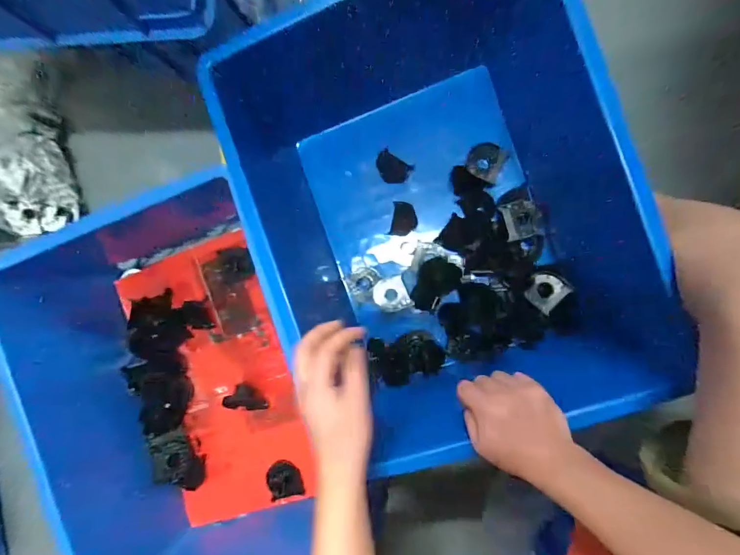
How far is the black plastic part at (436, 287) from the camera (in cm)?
67.7
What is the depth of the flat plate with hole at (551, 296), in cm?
62.4
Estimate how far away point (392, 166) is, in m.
0.689
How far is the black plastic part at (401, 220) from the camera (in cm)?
68.9
